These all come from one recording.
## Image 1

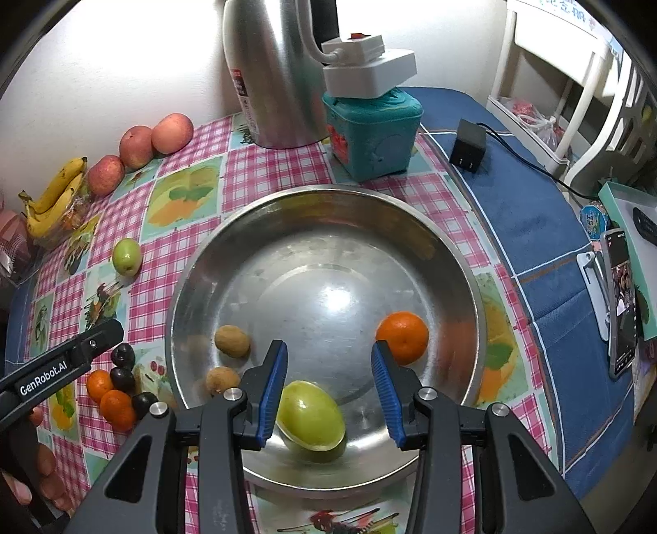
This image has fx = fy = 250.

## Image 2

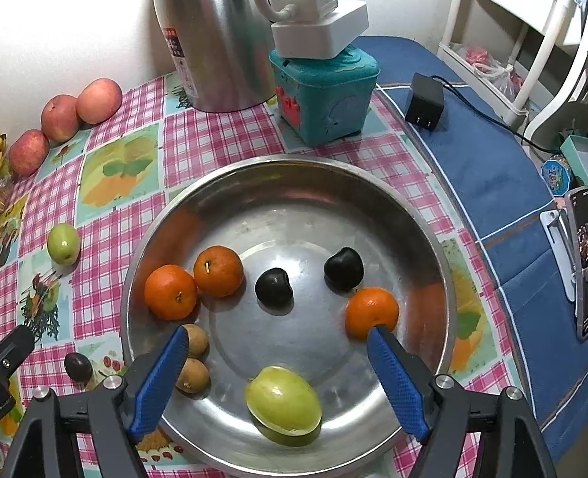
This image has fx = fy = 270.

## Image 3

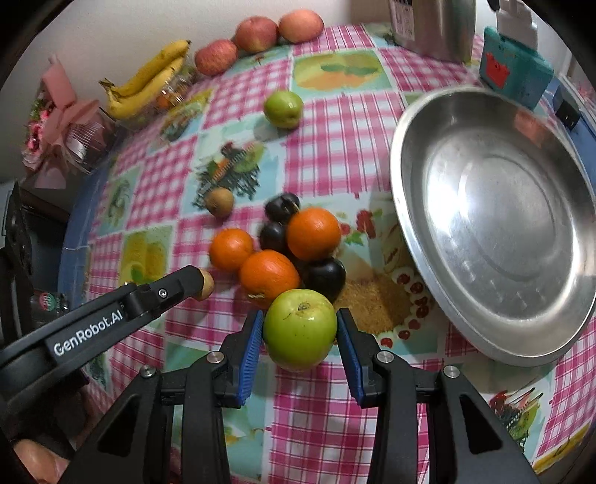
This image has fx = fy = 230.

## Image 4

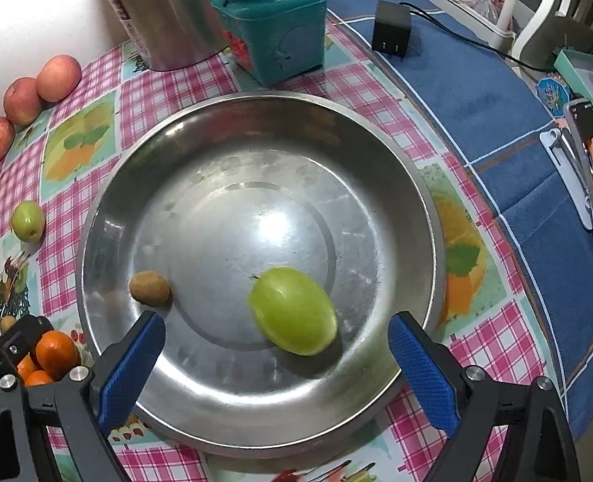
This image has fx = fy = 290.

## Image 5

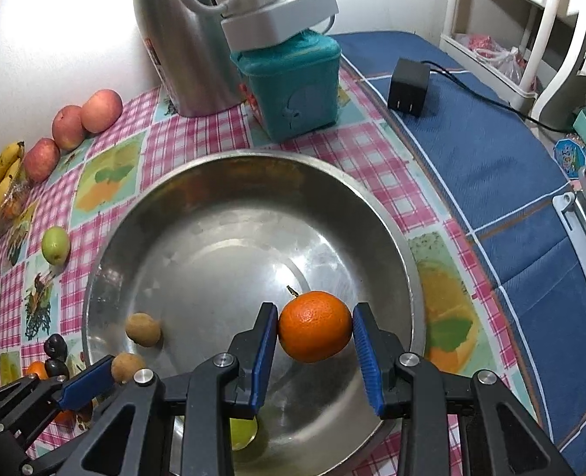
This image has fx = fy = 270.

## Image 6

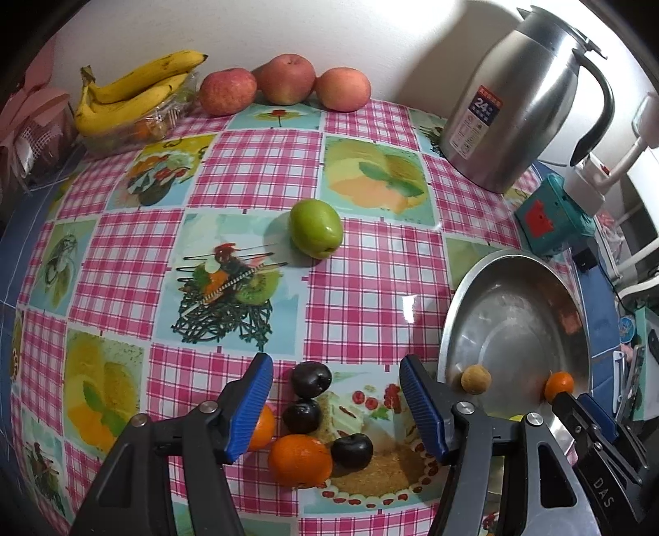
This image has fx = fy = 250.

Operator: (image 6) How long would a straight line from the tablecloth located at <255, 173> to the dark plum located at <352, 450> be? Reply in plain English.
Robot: The tablecloth located at <255, 173> and the dark plum located at <352, 450> are 24.7 centimetres apart.
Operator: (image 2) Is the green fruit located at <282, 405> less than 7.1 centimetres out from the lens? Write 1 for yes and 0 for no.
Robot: 0
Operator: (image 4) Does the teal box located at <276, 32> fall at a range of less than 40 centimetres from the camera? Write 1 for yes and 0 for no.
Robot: 1
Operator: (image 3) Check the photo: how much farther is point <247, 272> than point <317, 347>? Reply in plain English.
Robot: Measured from the camera, point <247, 272> sits behind point <317, 347> by 4.1 centimetres.
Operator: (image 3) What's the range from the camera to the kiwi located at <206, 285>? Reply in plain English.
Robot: The camera sees the kiwi located at <206, 285> at a depth of 15.6 centimetres.
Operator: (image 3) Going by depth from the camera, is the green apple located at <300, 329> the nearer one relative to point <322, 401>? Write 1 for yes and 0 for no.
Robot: 1
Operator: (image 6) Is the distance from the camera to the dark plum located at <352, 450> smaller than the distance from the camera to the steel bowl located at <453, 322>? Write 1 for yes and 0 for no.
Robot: 1
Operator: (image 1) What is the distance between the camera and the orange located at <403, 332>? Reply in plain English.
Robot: The distance from the camera to the orange located at <403, 332> is 15.3 centimetres.
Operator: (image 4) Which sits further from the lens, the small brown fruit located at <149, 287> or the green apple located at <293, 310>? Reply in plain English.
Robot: Between the green apple located at <293, 310> and the small brown fruit located at <149, 287>, the greater distance from the camera belongs to the small brown fruit.
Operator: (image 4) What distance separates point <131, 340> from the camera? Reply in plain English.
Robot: The camera depth at point <131, 340> is 8.0 centimetres.
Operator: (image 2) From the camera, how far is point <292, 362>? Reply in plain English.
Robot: Relative to the camera, point <292, 362> sits at a depth of 17.6 centimetres.
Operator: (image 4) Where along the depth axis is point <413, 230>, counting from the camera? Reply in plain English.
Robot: Along the camera's viewing axis, point <413, 230> is 16.0 centimetres out.
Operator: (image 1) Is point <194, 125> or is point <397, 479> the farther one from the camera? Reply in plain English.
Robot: Ranking point <194, 125> and point <397, 479> by depth, the farther comes out as point <194, 125>.
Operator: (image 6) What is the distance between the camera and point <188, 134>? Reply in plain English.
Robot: Judging by eye, point <188, 134> is 24.0 centimetres from the camera.
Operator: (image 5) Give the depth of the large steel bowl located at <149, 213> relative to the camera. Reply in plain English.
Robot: Looking through the camera, the large steel bowl located at <149, 213> is about 19.4 centimetres away.
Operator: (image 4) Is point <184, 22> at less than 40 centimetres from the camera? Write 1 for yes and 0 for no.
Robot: 1
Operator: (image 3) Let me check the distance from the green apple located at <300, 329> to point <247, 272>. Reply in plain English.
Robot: The segment joining the green apple located at <300, 329> and point <247, 272> has a length of 5.8 centimetres.
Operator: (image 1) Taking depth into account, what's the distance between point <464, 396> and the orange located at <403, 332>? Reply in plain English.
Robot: The distance from point <464, 396> to the orange located at <403, 332> is 6.1 centimetres.
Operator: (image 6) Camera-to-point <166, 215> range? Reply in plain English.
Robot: In camera coordinates, point <166, 215> has a depth of 19.6 centimetres.
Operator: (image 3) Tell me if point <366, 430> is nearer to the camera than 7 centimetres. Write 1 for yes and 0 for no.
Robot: 0
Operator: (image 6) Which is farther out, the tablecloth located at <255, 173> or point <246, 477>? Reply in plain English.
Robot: Between point <246, 477> and the tablecloth located at <255, 173>, the one that lies farther from the camera is the tablecloth located at <255, 173>.
